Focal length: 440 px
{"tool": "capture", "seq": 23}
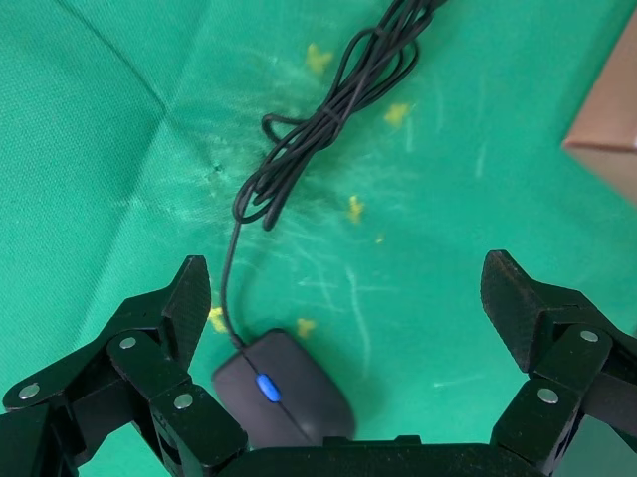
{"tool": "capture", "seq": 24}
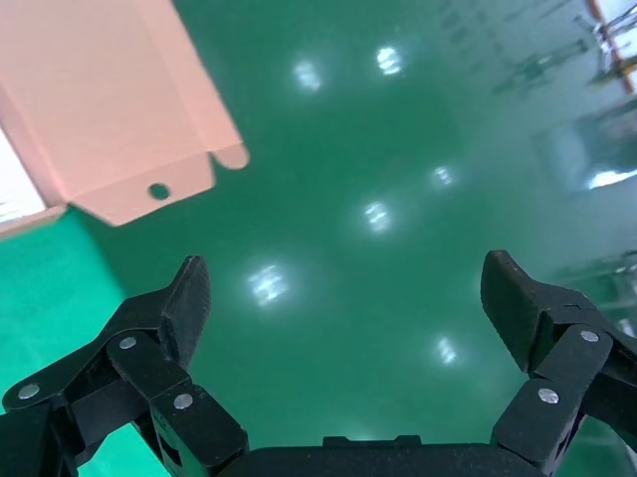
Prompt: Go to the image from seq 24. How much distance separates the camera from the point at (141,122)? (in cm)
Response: 49.9

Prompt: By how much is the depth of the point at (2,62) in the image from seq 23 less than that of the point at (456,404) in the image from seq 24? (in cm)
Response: 69.6

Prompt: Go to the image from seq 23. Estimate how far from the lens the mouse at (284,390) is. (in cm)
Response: 26.6

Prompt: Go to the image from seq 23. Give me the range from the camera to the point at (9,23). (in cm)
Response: 17.4

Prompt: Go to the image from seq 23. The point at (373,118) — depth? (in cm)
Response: 24.5

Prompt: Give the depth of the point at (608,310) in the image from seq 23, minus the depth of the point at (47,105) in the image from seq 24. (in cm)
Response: -6.1

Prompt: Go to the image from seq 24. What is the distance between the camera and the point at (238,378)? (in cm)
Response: 56.7

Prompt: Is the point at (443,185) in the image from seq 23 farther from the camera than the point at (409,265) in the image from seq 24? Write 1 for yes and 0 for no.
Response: 0

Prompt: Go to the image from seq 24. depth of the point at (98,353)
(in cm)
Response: 9.9

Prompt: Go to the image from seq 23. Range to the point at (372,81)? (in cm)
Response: 23.1

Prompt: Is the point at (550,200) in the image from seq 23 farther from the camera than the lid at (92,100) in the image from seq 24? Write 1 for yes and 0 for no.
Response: 0

